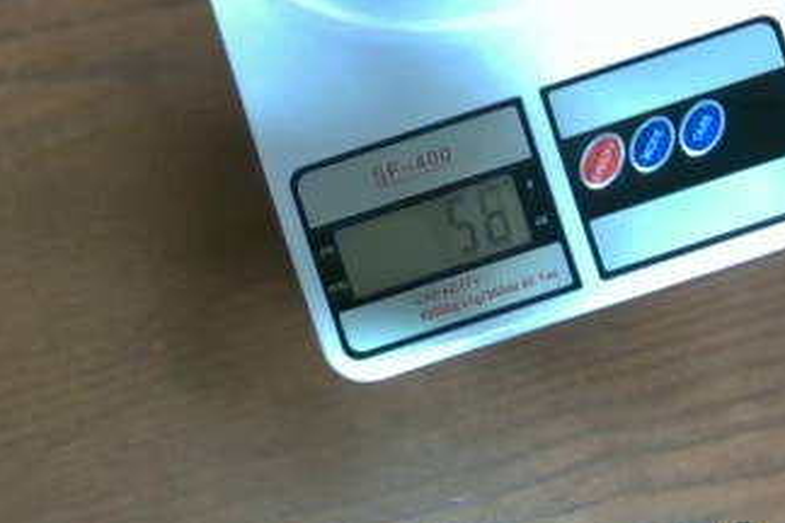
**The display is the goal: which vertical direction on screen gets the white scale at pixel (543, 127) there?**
Down

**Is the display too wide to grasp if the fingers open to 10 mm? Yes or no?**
Yes

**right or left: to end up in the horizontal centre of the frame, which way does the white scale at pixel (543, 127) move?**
Left

